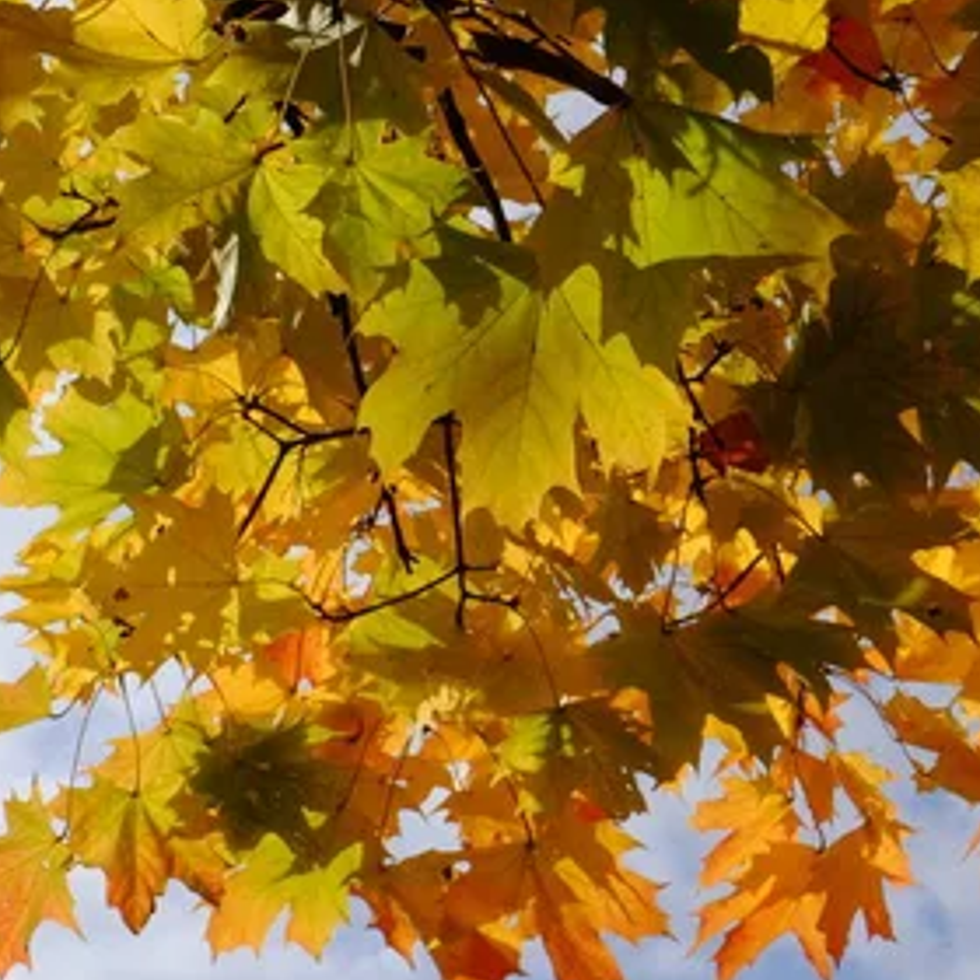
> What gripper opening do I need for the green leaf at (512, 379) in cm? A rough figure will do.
The green leaf at (512, 379): about 12 cm.
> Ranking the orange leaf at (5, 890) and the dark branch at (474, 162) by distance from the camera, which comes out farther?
Probably the orange leaf.
